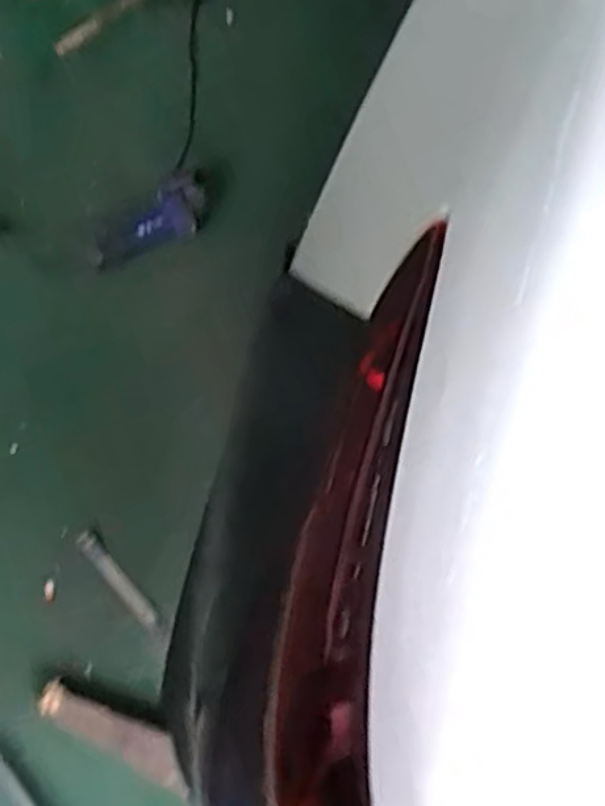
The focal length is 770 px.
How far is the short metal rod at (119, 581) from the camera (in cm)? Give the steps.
Opposite edges: (81, 532), (159, 631)
Physical size ≈ 20.7 cm
Apparent size = √((159 − 81)² + (631 − 532)²) = 126 px
Depth = focal length × physical size / apparent size = 770 × 20.7 / 126 = 126.5 cm
